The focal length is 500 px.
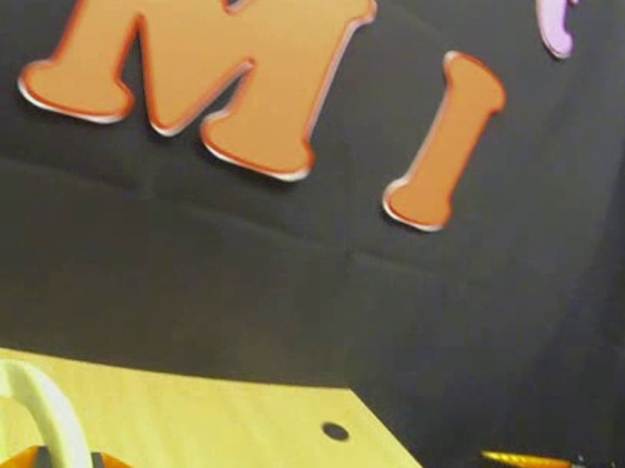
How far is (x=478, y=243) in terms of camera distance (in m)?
0.836

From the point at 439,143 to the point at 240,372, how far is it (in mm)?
496

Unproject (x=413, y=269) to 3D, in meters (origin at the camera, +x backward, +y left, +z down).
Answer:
(-0.787, -0.168, 0.060)

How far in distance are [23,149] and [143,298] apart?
0.274m

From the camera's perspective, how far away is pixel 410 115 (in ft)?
2.287

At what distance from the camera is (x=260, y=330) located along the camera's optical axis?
71.9 cm

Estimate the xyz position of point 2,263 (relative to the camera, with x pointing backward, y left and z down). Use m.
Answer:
(-0.515, 0.378, 0.042)

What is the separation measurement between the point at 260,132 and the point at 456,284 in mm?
462

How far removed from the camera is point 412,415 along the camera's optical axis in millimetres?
928

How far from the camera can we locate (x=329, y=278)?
731 mm

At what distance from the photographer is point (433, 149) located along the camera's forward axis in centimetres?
73.3

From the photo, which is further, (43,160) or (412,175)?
(412,175)

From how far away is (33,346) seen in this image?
1.885ft

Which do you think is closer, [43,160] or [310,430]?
[43,160]

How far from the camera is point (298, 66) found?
1.992ft

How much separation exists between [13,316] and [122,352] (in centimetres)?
16.7

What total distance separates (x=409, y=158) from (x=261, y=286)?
300mm

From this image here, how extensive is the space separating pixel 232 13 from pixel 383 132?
27.3cm

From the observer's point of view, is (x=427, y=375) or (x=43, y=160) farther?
(x=427, y=375)

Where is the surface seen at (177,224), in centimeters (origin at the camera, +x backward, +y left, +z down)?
(-60.8, 17.2, -1.3)

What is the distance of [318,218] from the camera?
2.266 feet
